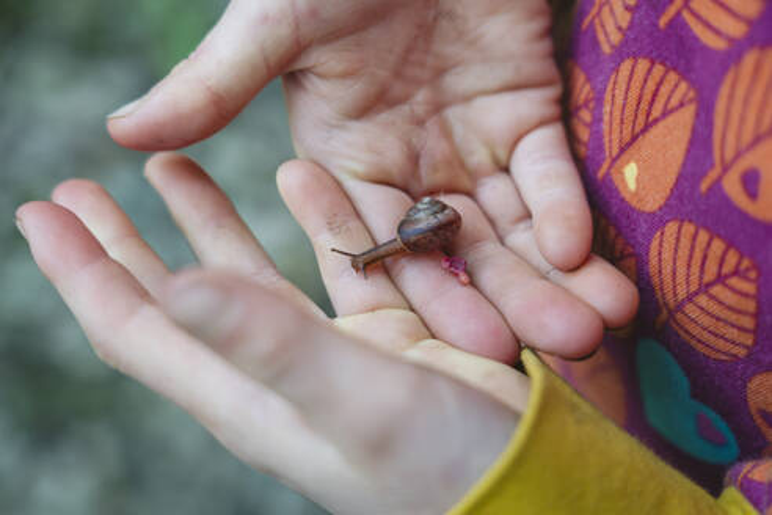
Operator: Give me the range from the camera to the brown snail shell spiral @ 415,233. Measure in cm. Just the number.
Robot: 23.0
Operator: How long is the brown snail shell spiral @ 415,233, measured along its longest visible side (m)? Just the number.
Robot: 0.026
